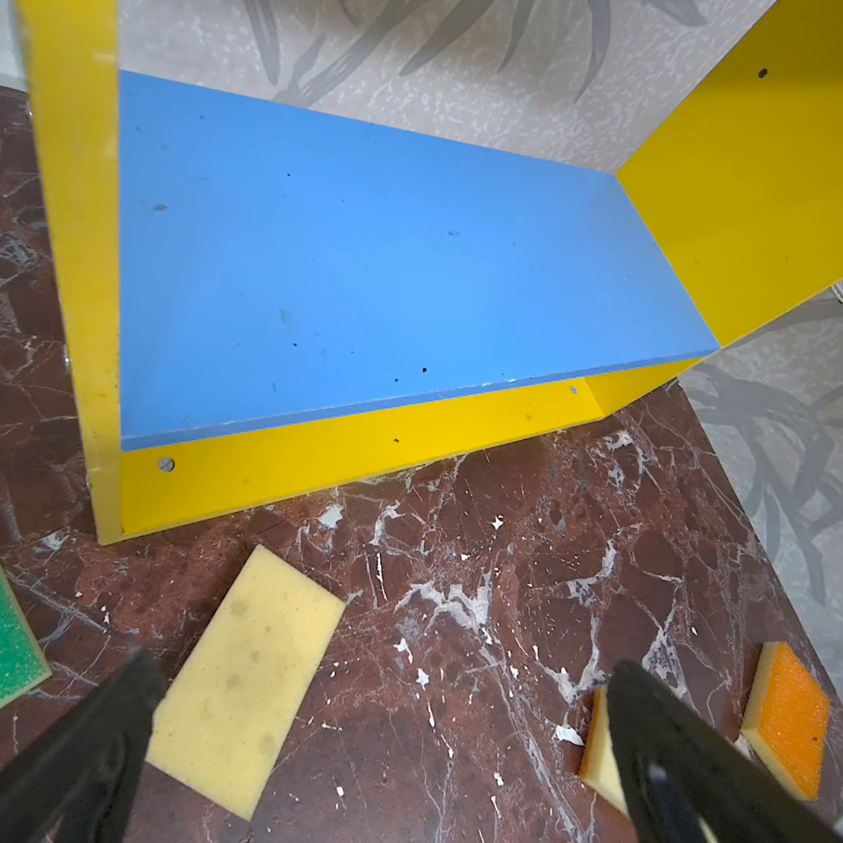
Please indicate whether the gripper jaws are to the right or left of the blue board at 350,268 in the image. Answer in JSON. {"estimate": "right"}
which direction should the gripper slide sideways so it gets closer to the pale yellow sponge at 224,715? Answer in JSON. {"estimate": "left"}
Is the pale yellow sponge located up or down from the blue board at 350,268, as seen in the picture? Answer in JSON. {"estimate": "down"}
